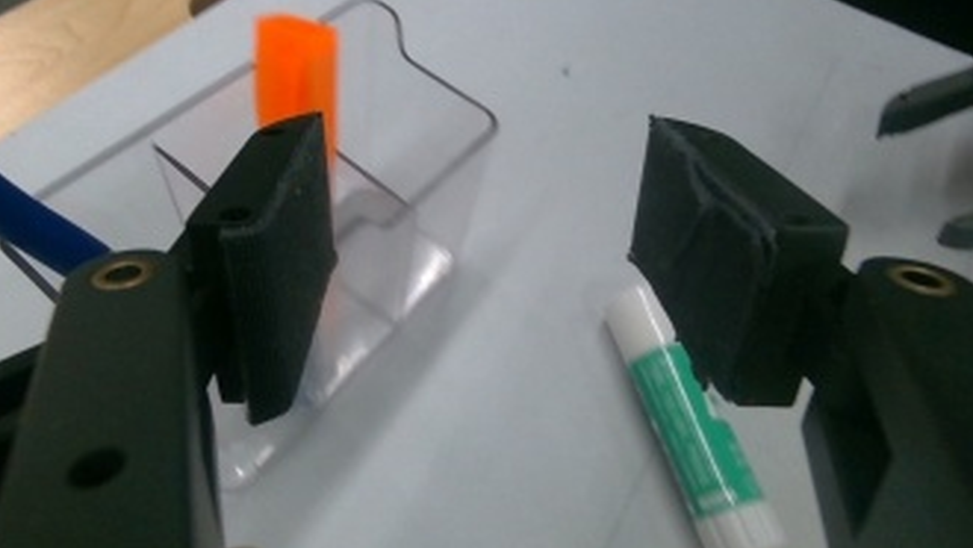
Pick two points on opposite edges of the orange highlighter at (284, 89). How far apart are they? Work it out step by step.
True size ≈ 2.2 cm
Edge pixels: (255, 89), (334, 89)
Size in pixels = 334 − 255 = 79 px
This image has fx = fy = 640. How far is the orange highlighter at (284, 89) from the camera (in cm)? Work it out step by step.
Depth = focal length × true size ÷ size in pixels = 640 × 2.2 ÷ 79 = 17.8 cm
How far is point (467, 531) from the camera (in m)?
0.21
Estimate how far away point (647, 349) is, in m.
0.23
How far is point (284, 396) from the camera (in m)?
0.09
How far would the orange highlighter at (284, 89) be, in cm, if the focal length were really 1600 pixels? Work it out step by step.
Depth = focal length × true size ÷ size in pixels = 1600 × 2.2 ÷ 79 = 44.6 cm
